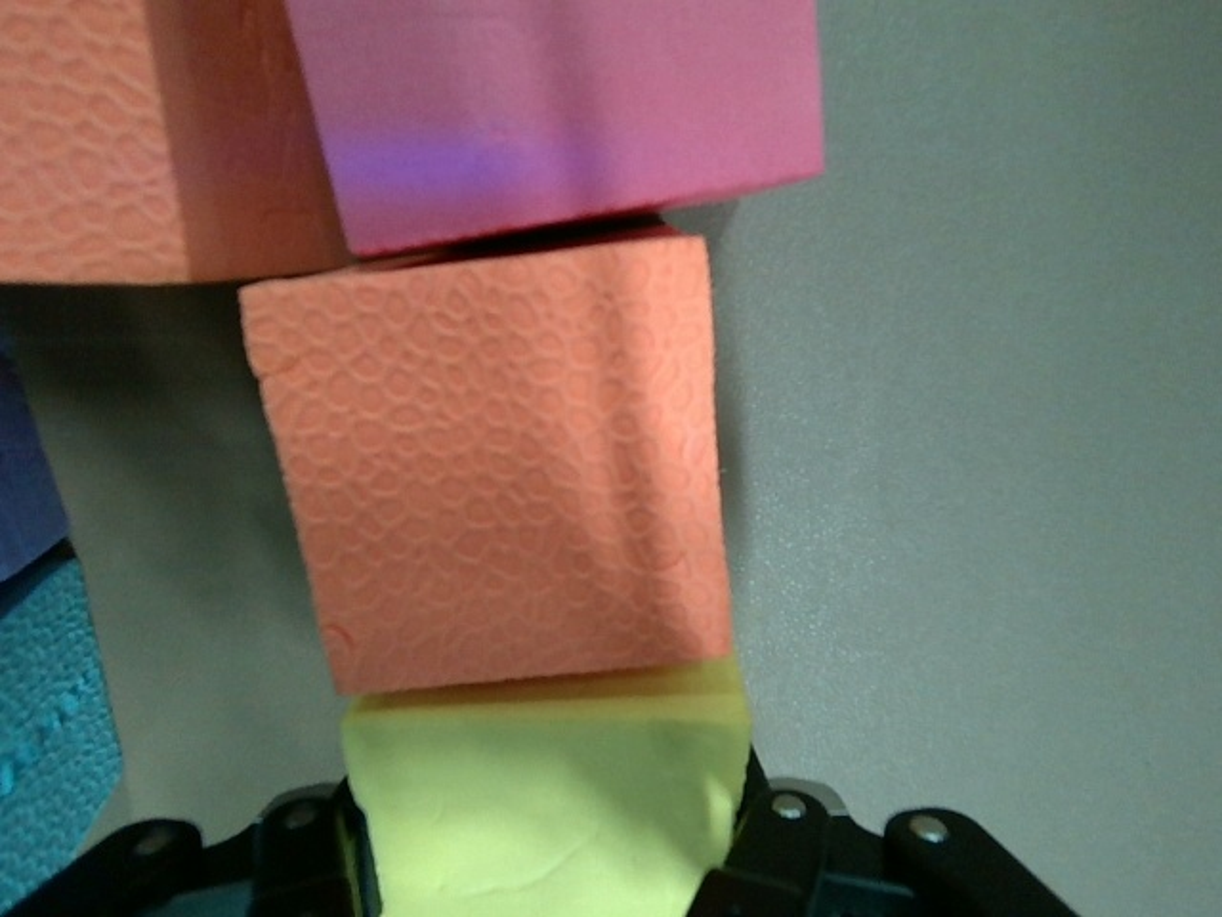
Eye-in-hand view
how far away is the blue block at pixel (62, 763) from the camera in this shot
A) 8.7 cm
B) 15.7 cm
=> B
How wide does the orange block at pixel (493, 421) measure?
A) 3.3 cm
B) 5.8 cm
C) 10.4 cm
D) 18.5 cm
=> B
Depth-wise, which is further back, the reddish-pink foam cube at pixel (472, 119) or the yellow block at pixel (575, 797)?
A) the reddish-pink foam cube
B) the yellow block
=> B
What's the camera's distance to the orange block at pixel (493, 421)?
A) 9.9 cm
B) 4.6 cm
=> A
